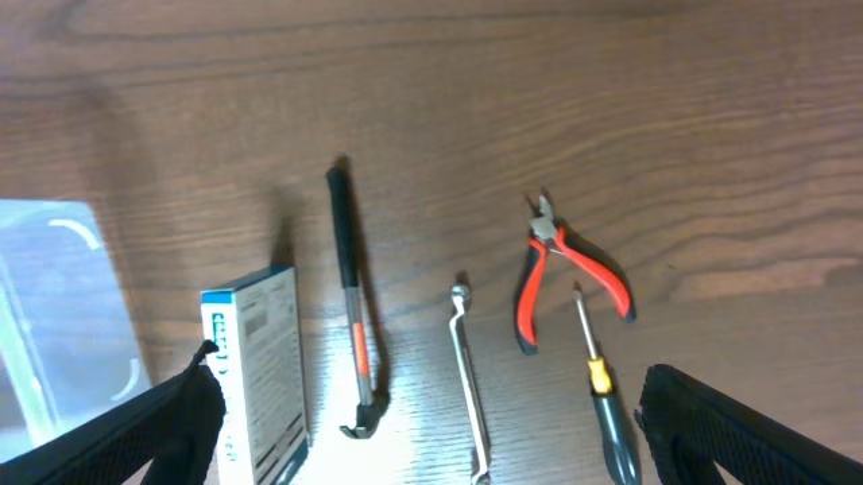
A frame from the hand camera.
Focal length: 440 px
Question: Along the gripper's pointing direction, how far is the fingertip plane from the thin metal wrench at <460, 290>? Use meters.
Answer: About 0.196 meters.

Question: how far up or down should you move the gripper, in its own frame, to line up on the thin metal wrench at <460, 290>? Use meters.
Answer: 0.089 meters down.

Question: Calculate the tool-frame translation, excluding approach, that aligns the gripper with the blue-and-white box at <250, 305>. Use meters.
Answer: 0.107 meters to the left, 0.072 meters down.

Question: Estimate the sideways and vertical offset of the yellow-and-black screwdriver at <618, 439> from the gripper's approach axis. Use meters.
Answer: 0.131 meters to the right, 0.179 meters down.

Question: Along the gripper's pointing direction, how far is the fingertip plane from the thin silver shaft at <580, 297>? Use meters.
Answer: About 0.191 meters.

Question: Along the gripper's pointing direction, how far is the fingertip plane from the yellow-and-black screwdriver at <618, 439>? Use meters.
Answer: About 0.145 meters.

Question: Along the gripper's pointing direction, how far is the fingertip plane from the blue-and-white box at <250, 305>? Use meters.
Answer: About 0.149 meters.

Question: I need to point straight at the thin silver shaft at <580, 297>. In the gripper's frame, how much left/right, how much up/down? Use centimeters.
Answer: 10.6 centimeters to the right, 9.2 centimeters down.

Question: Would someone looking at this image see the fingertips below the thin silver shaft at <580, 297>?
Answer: Yes.

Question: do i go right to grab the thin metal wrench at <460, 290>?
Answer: Yes.

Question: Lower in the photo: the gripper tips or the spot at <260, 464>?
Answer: The spot at <260, 464>.

